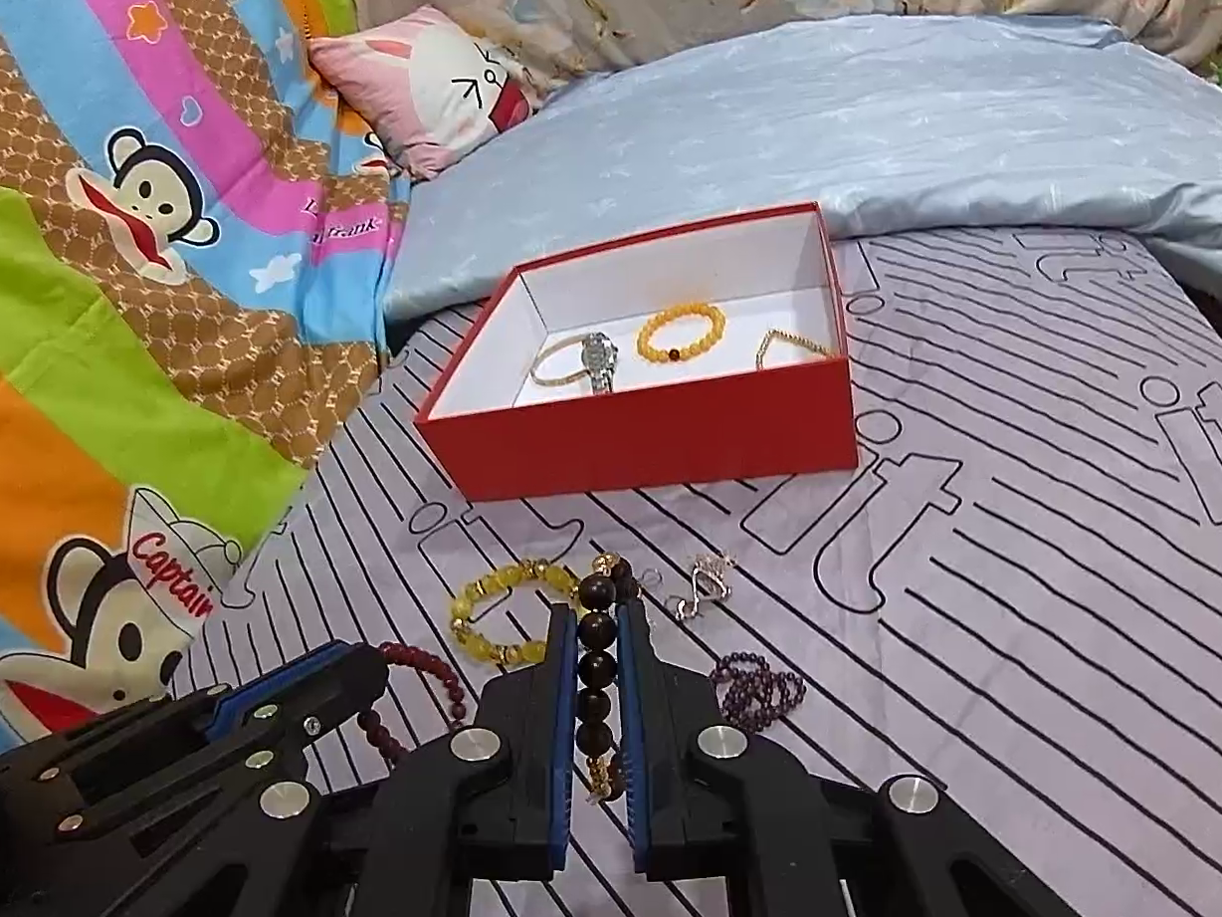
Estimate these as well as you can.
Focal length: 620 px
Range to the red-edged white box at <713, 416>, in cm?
27.9 cm

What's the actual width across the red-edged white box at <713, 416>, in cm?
25.4 cm

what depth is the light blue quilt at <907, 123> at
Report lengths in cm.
50.5 cm

